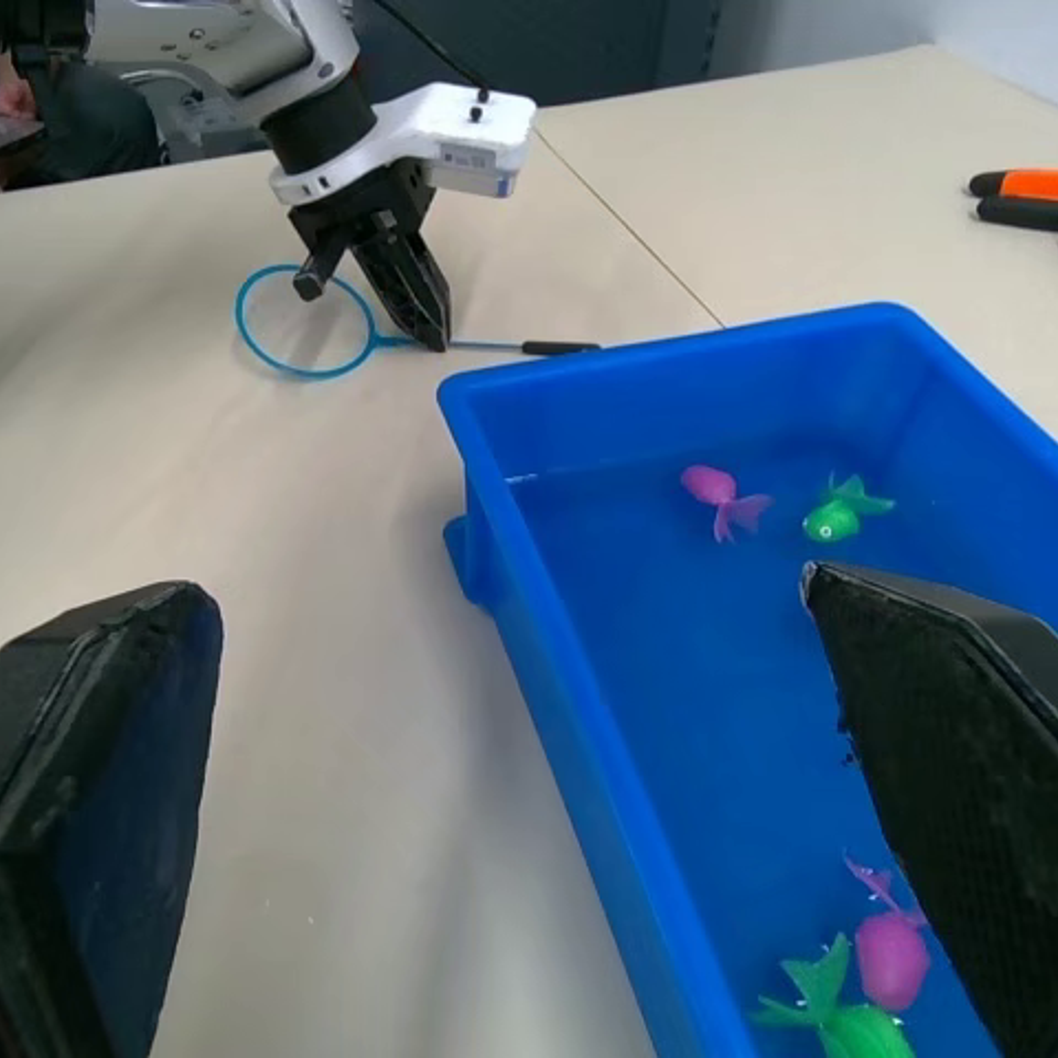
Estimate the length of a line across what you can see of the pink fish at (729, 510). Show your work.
Physical span ≈ 3.5 cm
Endpoints: (681, 484), (757, 526)
Span in pixels = √((757 − 681)² + (526 − 484)²) = 87 px
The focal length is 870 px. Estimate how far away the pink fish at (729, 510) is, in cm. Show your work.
Distance from the camera = focal length × physical span ÷ span in pixels = 870 × 3.5 ÷ 87 = 35.0 cm
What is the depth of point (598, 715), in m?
0.219
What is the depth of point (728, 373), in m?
0.337
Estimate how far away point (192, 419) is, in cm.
42.0
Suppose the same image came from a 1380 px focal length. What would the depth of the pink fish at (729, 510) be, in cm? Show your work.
Distance from the camera = focal length × physical span ÷ span in pixels = 1380 × 3.5 ÷ 87 = 55.5 cm
